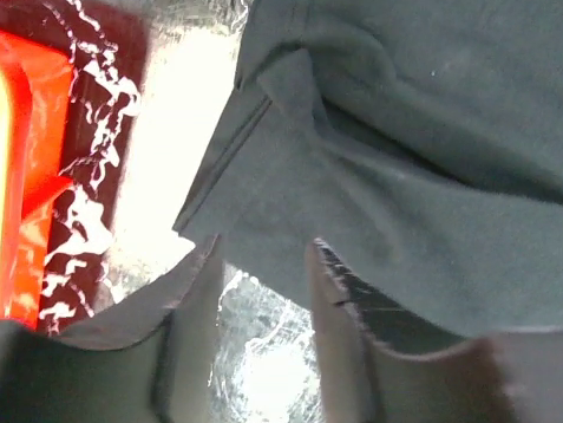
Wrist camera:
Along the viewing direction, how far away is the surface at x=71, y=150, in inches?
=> Close to 9.0in.
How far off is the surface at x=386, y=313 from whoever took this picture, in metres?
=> I'd say 0.087m.
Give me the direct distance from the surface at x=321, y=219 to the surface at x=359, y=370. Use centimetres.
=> About 15.9cm, straight-line.
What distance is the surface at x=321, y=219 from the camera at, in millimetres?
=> Looks like 233mm.
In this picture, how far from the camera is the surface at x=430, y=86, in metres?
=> Around 0.201m.
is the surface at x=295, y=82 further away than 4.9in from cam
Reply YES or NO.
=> YES
